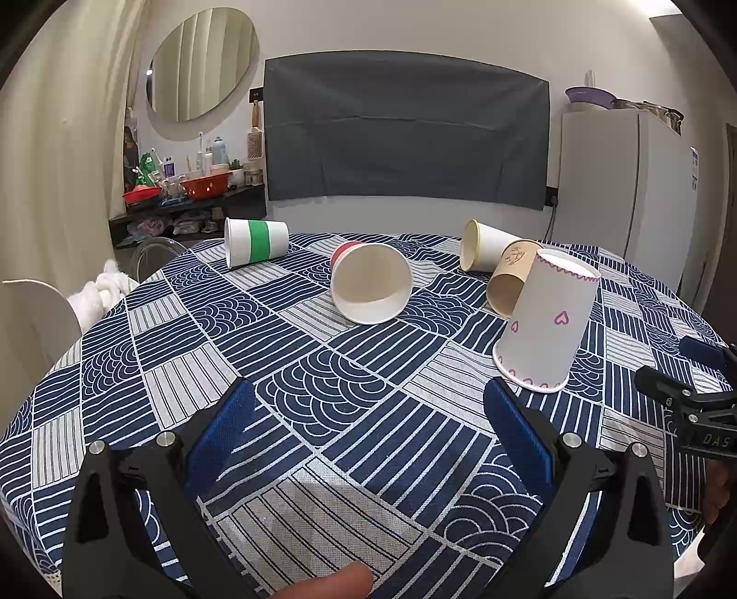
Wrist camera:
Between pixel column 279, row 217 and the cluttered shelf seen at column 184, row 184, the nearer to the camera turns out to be the cluttered shelf seen at column 184, row 184.
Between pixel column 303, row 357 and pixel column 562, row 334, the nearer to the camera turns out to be pixel column 562, row 334.
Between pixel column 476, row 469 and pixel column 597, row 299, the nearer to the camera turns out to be pixel column 476, row 469.
